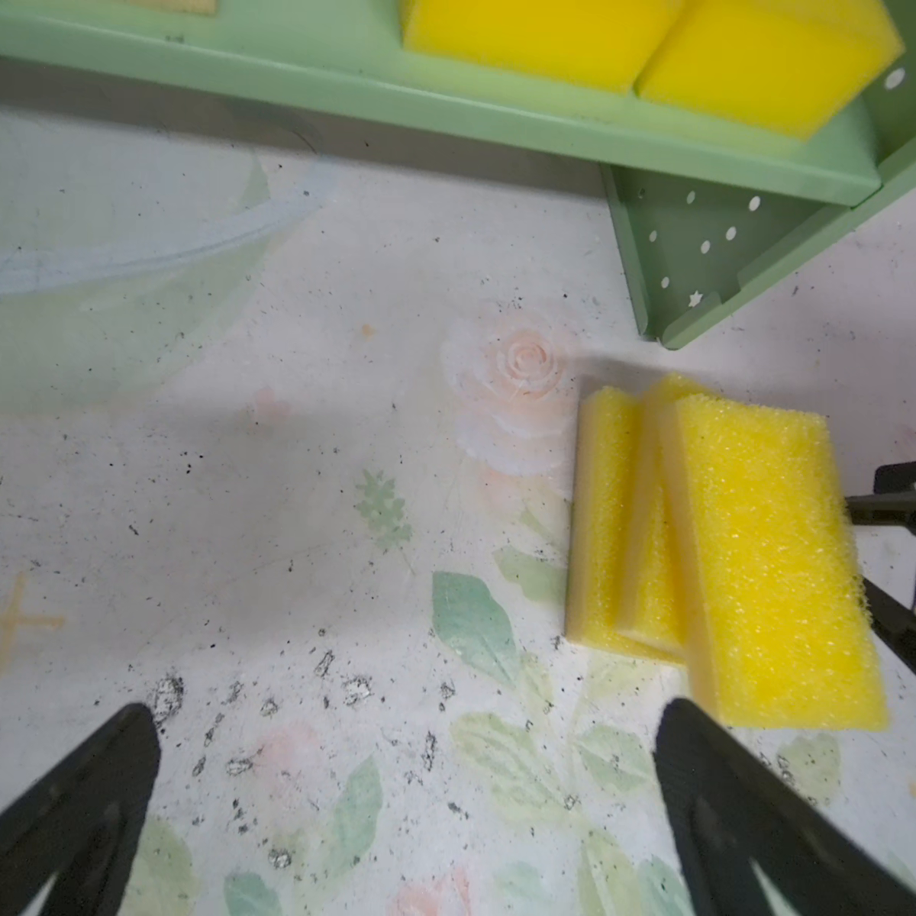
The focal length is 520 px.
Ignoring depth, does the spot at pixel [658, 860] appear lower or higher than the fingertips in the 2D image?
lower

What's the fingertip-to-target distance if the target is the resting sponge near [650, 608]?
14.7 centimeters

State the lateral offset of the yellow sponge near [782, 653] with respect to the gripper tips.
right: 13.8 centimeters

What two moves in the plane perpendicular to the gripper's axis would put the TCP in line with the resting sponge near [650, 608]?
right: 9.7 centimeters; down: 5.9 centimeters

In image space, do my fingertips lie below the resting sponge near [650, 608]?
yes

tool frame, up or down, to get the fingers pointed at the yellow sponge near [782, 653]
down

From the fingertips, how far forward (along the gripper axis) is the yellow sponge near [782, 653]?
7.3 centimeters

